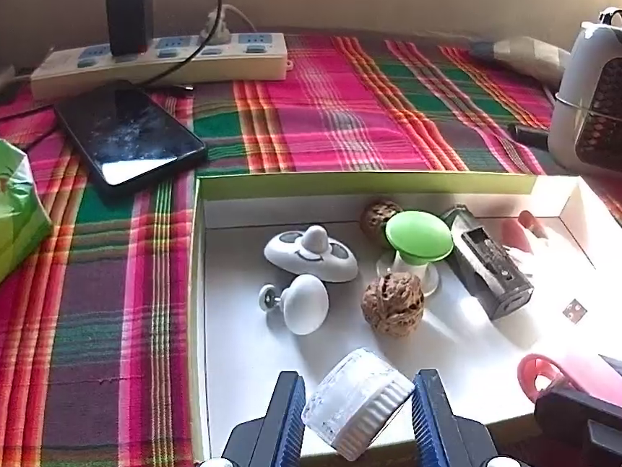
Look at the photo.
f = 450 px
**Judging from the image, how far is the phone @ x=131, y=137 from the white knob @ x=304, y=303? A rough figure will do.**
~20 cm.

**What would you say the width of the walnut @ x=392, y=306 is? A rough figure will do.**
~3 cm.

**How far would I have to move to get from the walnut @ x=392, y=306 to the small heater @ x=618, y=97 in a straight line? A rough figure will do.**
~27 cm.

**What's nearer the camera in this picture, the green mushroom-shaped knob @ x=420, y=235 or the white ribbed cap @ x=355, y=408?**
The white ribbed cap.

